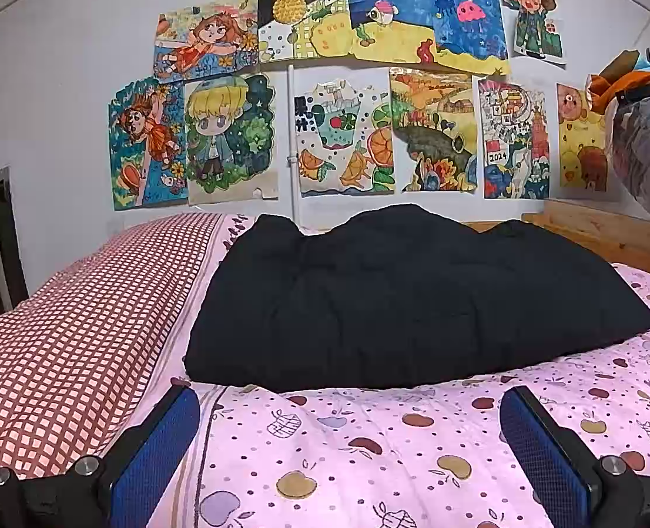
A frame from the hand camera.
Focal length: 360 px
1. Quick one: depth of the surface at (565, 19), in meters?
0.844 meters
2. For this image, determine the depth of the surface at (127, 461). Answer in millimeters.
66 millimeters
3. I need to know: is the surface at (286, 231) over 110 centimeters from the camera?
no
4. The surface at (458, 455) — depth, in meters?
0.177 meters
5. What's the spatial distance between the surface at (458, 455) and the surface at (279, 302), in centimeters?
20.0 centimeters
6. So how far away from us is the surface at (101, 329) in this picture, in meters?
0.302 meters
